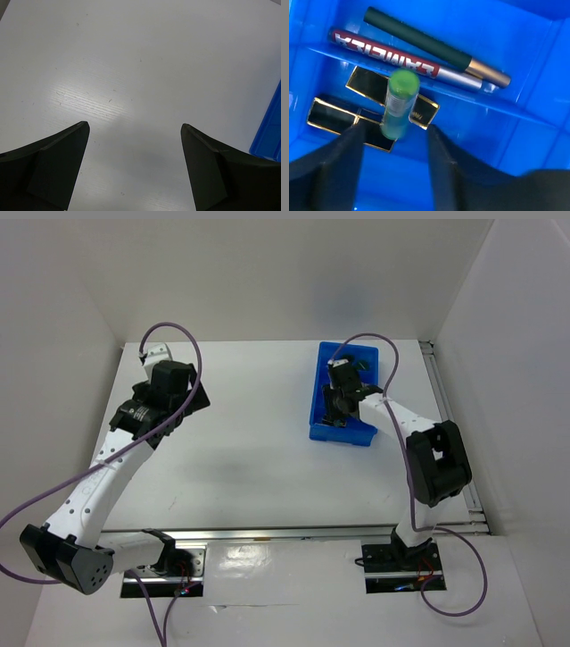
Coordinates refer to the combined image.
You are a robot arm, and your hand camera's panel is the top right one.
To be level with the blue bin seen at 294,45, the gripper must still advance 28 mm.
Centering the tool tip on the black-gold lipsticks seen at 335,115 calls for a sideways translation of 50 mm to the left.
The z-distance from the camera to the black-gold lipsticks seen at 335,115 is 193 mm.
